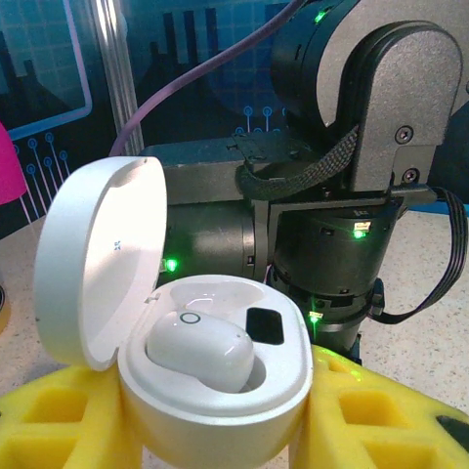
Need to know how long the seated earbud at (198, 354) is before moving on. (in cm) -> 1.9 centimetres end to end.
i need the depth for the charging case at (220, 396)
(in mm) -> Roughly 62 millimetres from the viewpoint.
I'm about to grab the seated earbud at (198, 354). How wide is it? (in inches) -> My estimate is 0.5 inches.
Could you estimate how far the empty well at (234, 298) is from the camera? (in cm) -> It's 9.7 centimetres away.
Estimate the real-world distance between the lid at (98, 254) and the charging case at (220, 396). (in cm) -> Approximately 4.0 centimetres.
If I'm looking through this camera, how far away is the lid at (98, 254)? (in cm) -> Estimated at 8.2 centimetres.
